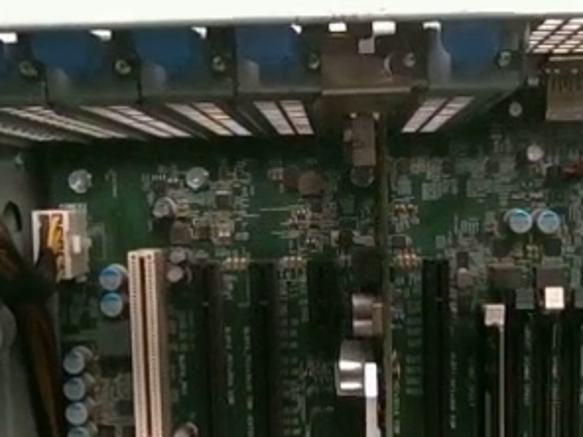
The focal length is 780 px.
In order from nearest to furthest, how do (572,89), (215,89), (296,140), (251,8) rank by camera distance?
(251,8) < (215,89) < (572,89) < (296,140)

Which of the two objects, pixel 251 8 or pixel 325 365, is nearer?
pixel 251 8

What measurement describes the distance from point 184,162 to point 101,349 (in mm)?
73

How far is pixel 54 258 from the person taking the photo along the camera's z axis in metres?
0.25

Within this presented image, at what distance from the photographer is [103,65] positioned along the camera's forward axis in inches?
6.76

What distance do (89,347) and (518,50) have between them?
18.9 cm

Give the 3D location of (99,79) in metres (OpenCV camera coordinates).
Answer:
(-0.041, -0.030, 0.173)

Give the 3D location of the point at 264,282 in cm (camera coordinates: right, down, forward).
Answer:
(-0.9, 2.3, 27.6)

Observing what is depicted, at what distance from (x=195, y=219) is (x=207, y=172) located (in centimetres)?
1.7

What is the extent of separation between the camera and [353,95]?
17.4 cm

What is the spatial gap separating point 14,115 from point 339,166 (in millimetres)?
115

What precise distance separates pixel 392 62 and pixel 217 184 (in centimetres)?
12.5

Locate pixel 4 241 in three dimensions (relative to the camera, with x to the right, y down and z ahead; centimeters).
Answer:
(-7.8, 0.6, 21.8)

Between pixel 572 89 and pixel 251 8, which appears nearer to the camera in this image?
pixel 251 8

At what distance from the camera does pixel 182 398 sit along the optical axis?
0.927ft

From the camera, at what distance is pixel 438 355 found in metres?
0.27

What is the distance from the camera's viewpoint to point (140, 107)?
0.19 metres

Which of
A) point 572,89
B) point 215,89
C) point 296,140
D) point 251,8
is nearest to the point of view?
point 251,8

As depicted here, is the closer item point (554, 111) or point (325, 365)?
point (554, 111)

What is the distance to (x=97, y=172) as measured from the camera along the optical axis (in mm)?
284

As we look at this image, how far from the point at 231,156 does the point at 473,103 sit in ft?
0.36

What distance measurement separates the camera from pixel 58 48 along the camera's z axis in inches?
6.36

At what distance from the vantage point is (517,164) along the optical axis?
273 mm
